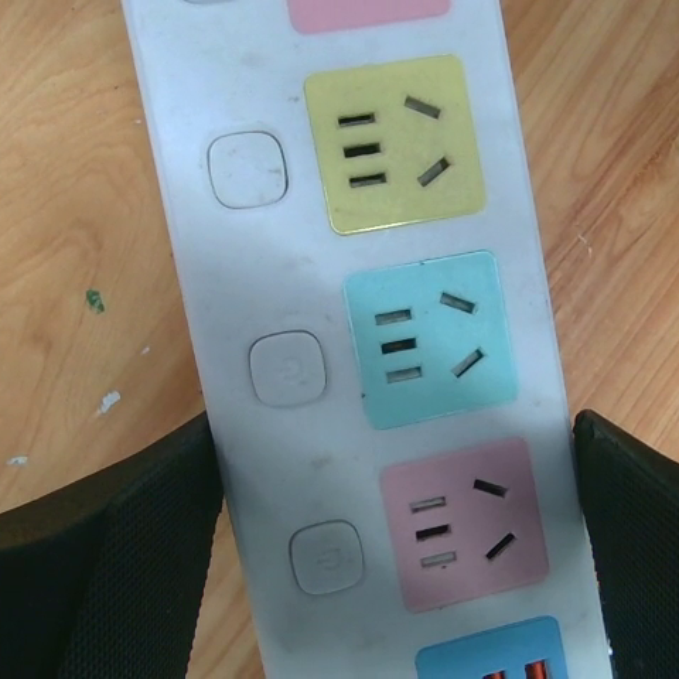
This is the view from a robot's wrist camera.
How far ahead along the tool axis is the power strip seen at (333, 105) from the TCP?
4 cm
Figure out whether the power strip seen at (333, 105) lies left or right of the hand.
left
